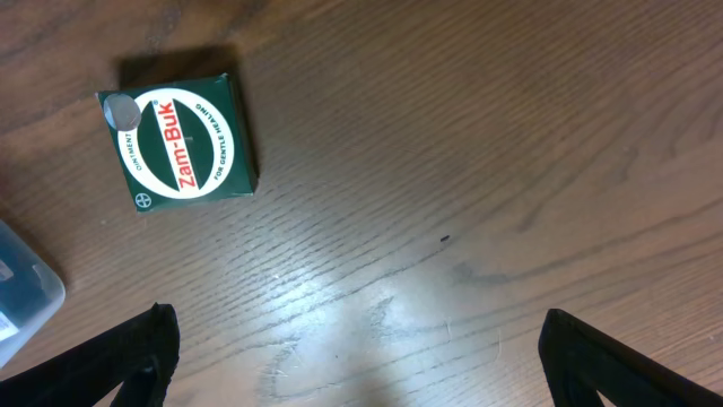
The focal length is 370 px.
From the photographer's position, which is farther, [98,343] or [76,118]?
[76,118]

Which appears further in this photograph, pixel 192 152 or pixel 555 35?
pixel 555 35

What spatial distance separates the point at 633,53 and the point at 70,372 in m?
0.295

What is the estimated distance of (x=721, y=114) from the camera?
0.243 m

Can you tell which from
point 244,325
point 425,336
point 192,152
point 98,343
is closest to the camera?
point 98,343

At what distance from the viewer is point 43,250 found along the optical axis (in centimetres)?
21.8

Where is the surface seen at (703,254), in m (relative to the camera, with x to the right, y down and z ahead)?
(0.268, 0.041, 0.282)

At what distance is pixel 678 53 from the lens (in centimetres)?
22.6

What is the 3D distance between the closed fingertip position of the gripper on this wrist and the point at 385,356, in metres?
0.202

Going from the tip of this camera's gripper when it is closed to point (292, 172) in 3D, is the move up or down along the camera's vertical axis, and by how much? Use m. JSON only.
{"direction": "up", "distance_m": 0.053}

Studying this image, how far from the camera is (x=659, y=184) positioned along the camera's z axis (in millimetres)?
256

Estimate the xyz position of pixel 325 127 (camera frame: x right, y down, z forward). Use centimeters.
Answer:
(-1.9, -4.4, 21.4)

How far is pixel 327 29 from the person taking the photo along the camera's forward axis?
0.647 feet

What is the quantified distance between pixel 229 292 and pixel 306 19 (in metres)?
0.174

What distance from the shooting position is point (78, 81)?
0.627 ft

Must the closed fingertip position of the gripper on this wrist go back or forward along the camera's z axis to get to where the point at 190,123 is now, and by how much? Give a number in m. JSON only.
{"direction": "forward", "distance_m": 0.084}

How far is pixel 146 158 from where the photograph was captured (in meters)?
0.182

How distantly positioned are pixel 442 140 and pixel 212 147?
0.132 meters

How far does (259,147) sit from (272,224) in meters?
0.049

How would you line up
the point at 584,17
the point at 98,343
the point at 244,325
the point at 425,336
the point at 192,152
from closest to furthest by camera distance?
the point at 98,343
the point at 192,152
the point at 584,17
the point at 244,325
the point at 425,336

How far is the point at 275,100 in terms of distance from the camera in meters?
0.206

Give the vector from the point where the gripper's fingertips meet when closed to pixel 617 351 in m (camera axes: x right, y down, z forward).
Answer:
(0.051, -0.006, -0.024)

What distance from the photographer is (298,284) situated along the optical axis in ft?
0.810

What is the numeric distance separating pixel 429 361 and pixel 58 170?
277 mm

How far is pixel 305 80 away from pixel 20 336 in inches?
8.35

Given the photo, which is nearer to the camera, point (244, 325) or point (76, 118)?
point (76, 118)

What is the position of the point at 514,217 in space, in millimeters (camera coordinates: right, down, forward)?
(107, 11, 250)
